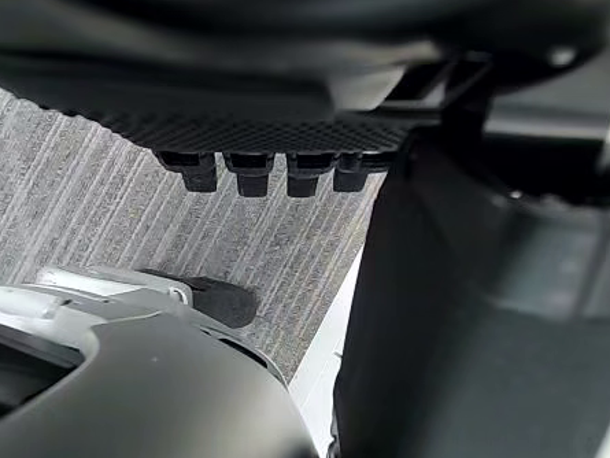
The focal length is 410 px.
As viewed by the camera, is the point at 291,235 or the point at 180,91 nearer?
the point at 180,91

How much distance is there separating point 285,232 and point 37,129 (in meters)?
0.383

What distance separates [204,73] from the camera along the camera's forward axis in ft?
0.175

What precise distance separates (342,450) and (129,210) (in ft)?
1.920

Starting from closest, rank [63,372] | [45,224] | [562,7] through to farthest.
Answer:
[562,7] < [63,372] < [45,224]

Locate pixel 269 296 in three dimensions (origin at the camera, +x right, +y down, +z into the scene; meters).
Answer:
(-0.056, 0.107, 0.634)

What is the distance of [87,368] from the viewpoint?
78 millimetres

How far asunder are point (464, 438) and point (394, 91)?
0.046 meters

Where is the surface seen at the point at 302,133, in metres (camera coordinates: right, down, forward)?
(-0.001, -0.017, 0.075)

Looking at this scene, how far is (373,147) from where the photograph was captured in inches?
3.14

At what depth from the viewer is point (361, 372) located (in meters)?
0.066

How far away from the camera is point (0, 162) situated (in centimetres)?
54.6

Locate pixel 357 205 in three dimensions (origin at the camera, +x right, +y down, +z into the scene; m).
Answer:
(0.084, -0.038, 0.673)

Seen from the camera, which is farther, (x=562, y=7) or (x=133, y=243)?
(x=133, y=243)

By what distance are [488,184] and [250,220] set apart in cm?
59.4

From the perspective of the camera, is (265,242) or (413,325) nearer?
(413,325)

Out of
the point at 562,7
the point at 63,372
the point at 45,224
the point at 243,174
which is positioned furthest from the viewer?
the point at 45,224

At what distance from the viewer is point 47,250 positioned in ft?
1.827

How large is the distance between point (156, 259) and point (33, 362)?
53.2 centimetres

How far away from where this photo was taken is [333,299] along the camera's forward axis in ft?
2.166

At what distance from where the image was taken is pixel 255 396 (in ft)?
0.290

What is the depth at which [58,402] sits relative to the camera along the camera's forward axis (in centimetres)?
6.2

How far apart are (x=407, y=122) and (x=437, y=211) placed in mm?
23
